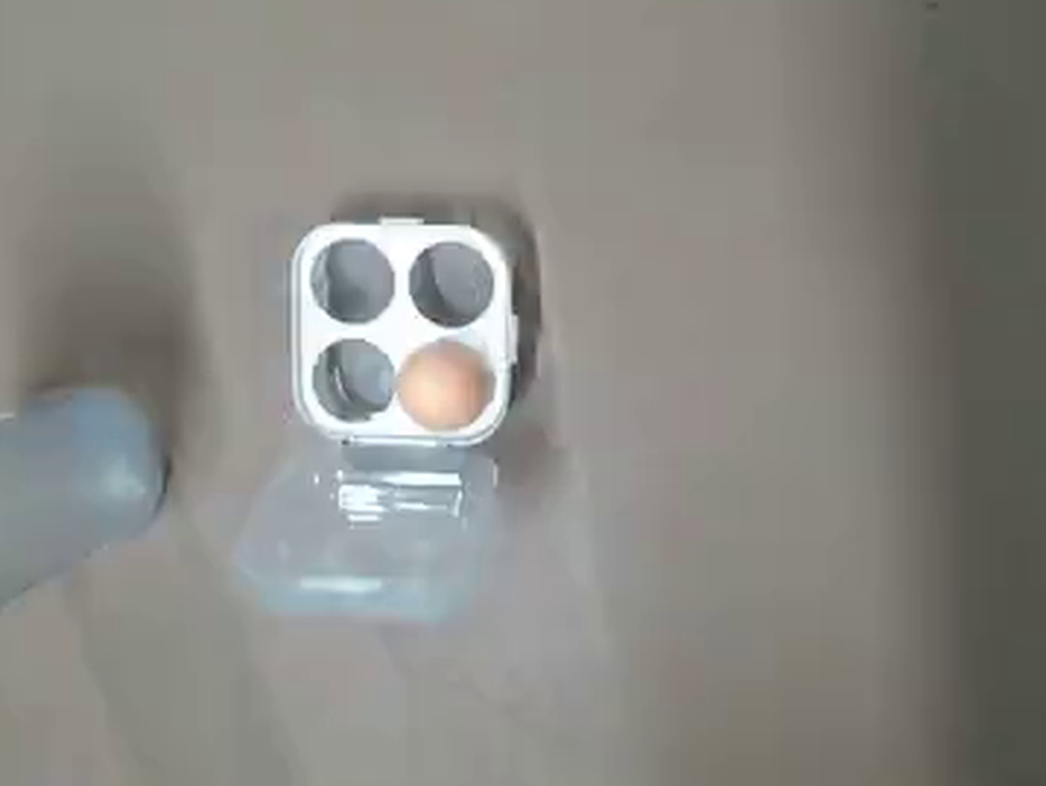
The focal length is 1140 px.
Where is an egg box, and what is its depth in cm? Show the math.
Location: (387, 287)
Edge pixels: (293, 333), (518, 333)
Apparent span = 518 - 293 = 225 px
True span ~ 10.6 cm
Distance = focal length * true span / apparent span = 1140 * 10.6 / 225 = 53.7 cm
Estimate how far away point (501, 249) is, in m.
0.51
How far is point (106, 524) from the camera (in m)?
0.54
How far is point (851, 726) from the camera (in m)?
0.57
